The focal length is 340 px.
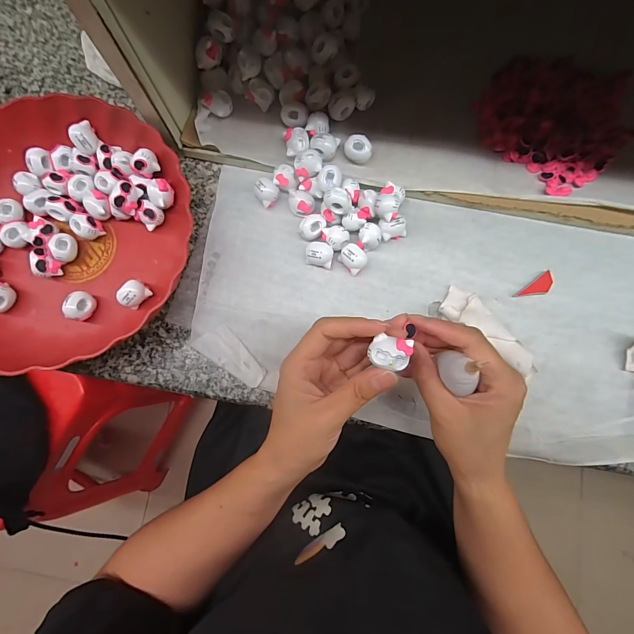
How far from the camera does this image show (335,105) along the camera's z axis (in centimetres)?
31.4

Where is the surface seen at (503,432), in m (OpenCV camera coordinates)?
(0.115, 0.071, 0.208)

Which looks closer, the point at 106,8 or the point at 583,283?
the point at 106,8

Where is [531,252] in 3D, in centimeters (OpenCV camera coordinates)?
(20.2, -6.0, 31.6)

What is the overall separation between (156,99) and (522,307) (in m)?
0.36

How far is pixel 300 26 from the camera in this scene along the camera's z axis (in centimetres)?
32.1

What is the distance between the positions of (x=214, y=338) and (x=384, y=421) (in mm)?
166

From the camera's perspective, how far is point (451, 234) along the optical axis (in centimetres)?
32.2

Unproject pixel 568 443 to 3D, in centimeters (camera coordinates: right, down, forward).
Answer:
(21.5, 10.8, 28.8)

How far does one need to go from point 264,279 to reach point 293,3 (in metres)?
0.26

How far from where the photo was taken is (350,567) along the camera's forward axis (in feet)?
0.74

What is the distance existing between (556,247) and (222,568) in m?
0.40

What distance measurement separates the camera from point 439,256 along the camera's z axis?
318 millimetres

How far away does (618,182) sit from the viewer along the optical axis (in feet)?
1.08

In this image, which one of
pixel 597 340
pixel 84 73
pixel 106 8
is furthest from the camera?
pixel 84 73

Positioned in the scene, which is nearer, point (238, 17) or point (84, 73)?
point (238, 17)

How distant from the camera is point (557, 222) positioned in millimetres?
318

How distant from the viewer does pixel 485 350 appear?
207mm

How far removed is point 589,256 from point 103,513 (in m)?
1.21

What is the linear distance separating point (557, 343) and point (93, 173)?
1.520ft

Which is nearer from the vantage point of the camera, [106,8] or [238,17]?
[106,8]

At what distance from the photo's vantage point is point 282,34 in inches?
12.37

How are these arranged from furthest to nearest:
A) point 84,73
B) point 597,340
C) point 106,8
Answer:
point 84,73 > point 597,340 > point 106,8
